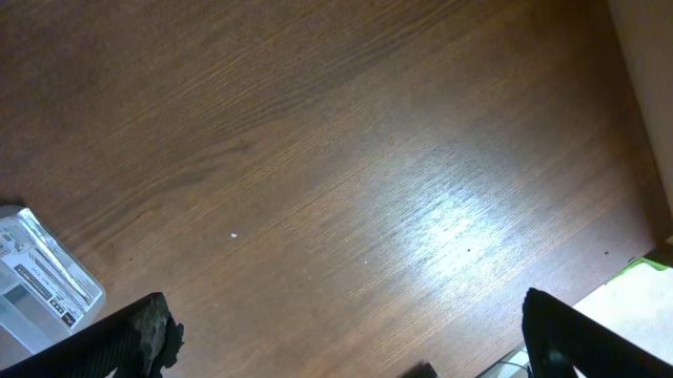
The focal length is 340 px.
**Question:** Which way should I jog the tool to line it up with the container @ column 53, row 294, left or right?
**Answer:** Pretty sure it's left.

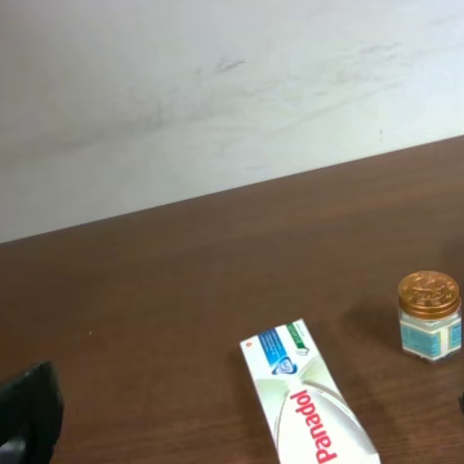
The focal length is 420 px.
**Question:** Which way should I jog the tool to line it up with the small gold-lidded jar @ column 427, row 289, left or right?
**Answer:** Pretty sure it's right.

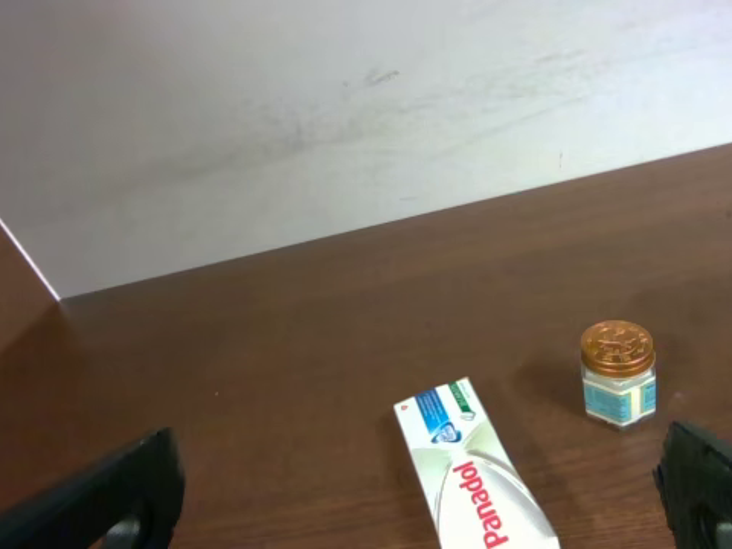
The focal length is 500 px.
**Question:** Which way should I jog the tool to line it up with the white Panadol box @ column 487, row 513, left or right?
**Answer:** Pretty sure it's right.

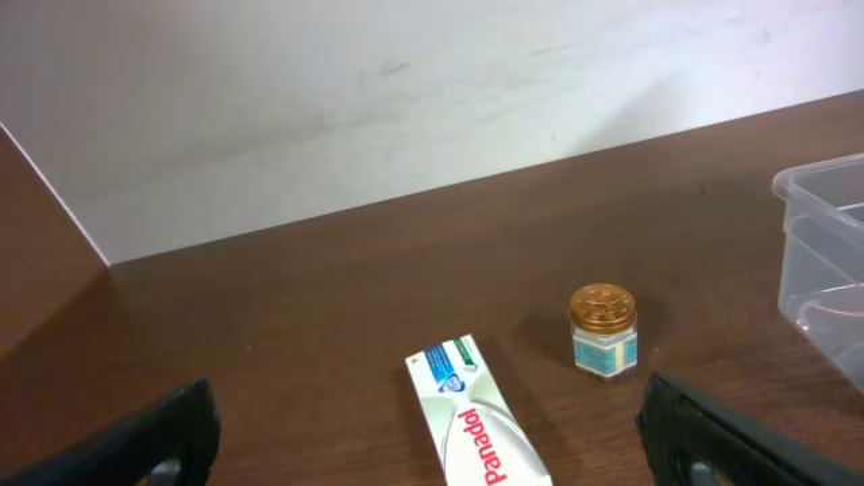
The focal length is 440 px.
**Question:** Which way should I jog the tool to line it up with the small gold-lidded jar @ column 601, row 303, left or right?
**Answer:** Pretty sure it's right.

